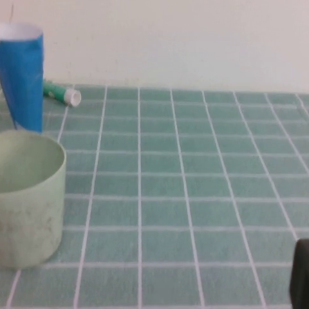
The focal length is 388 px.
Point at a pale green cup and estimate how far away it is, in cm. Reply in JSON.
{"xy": [15, 197], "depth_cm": 26.1}
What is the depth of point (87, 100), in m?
0.560
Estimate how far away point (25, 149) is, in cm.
32.5
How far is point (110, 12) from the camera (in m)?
0.546
